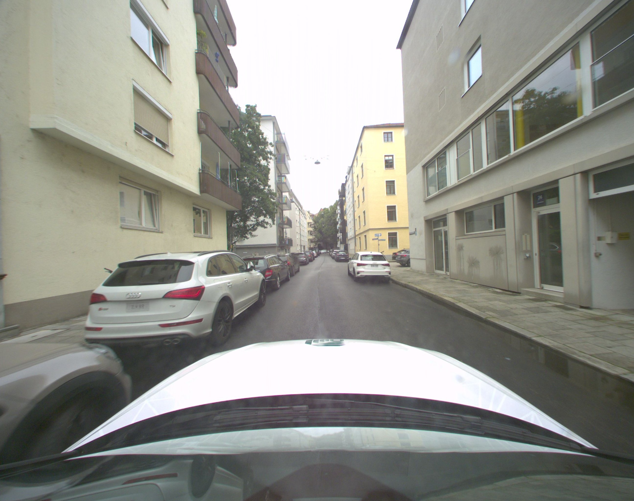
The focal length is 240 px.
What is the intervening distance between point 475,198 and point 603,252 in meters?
3.95

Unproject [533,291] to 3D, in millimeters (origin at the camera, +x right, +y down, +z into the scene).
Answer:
(5669, 1118, 6352)

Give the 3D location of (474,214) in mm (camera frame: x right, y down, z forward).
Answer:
(6363, -1428, 9863)

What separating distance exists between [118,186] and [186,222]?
11.9 feet

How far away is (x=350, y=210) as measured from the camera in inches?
1897

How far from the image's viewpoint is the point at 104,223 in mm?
6556

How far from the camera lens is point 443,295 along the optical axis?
7105 mm

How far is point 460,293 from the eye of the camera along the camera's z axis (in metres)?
7.19

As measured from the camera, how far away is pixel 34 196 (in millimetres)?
4934

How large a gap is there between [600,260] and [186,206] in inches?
529

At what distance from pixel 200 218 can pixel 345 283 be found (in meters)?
8.52

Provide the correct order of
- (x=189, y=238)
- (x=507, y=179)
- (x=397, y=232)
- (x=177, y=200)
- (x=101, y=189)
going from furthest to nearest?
(x=397, y=232), (x=189, y=238), (x=177, y=200), (x=507, y=179), (x=101, y=189)

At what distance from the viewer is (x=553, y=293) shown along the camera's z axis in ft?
19.0

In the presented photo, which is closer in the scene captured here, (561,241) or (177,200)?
(561,241)

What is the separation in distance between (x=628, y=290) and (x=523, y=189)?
3091 mm

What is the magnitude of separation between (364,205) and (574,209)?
1088 inches

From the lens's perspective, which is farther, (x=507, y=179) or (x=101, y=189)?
(x=507, y=179)

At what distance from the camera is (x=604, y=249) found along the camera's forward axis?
5.15m

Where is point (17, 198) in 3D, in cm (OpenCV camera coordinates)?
(-600, -100, 467)

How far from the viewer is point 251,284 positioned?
5.81m

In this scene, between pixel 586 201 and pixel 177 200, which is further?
pixel 177 200

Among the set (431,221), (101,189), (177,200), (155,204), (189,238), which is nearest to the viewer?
(101,189)

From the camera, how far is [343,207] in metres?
63.2
